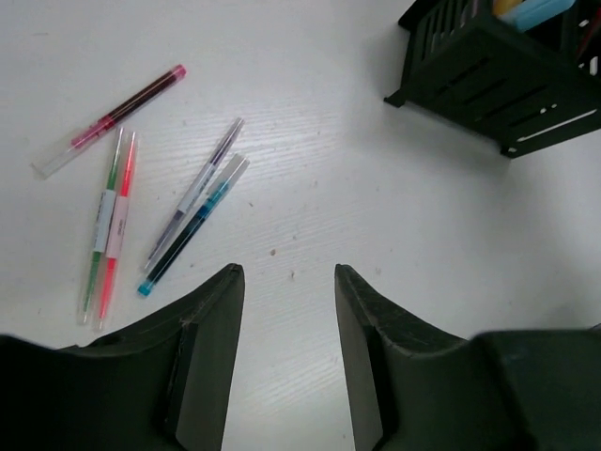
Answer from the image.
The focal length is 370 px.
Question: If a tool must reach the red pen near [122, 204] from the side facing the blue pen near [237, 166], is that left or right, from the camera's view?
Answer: Right

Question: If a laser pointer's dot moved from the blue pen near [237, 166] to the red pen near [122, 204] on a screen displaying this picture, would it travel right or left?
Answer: Left

